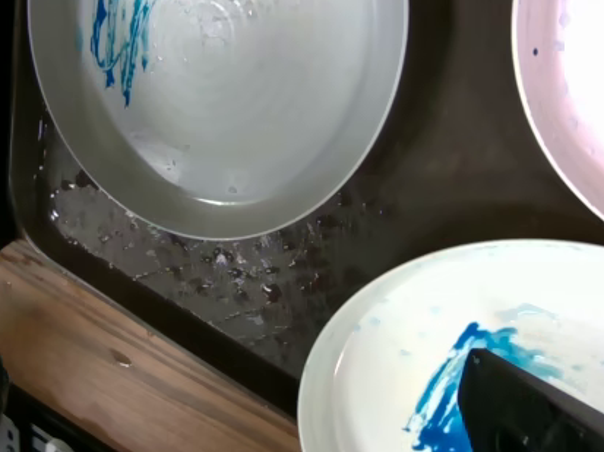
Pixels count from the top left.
> In image terms, is the plate at pixel column 582, row 309 left of the end effector? Yes or no?
no
> Still short of the tray at pixel column 457, row 183 after the jaws advance 190 mm straight ahead? Yes or no?
no
> How much do the fingers need to go left or right to get in line with the tray at pixel column 457, row 183?
Probably 89 mm right.
> What's the range from the camera to the plate at pixel column 582, row 309?
The camera is 173 mm from the plate at pixel column 582, row 309.
